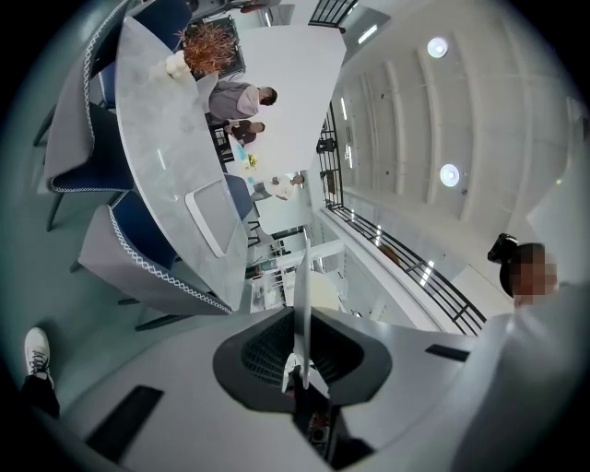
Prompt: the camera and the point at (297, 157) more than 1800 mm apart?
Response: yep

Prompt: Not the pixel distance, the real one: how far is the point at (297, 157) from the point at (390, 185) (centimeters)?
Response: 430.6 cm or so.

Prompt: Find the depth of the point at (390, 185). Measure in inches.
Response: The depth is 194.3 in.

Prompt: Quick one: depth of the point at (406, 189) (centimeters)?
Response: It's about 434.9 cm away.

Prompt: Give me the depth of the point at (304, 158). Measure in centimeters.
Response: Its depth is about 308.4 cm.

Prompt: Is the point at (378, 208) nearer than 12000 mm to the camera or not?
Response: yep

